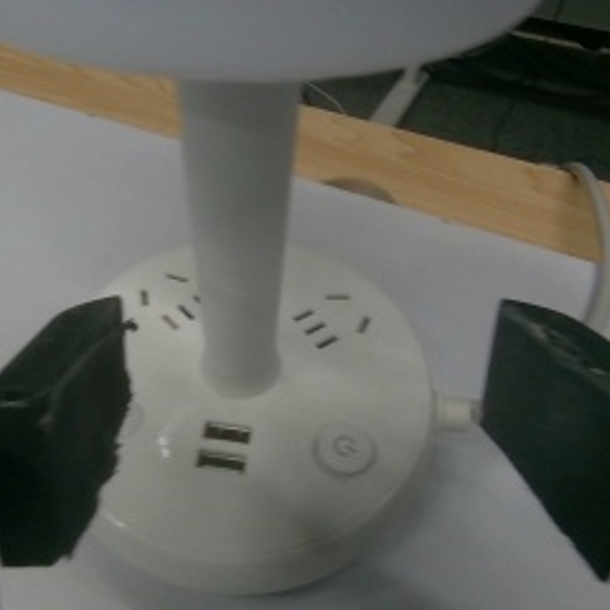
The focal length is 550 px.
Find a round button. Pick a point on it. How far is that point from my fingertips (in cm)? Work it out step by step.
Where the fingertips would meet: pixel (294, 336), depth ≈ 11.2 cm
Round button: pixel (344, 440), depth ≈ 15.4 cm
Forward = object depth - fingertip depth = 15.4 - 11.2 = 4.2 cm
Right of the fingertips ≈ 1.7 cm
Down from the fingertips ≈ 3.1 cm
Straight-line distance = √(forward² + right² + down²) = √(4.2² + 1.7² + 3.1²) = 5.5 cm
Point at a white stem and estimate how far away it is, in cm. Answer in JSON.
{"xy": [237, 115], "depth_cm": 9.9}
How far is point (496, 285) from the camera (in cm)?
23.5
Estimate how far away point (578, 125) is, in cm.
162.6
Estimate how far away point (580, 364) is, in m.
0.076
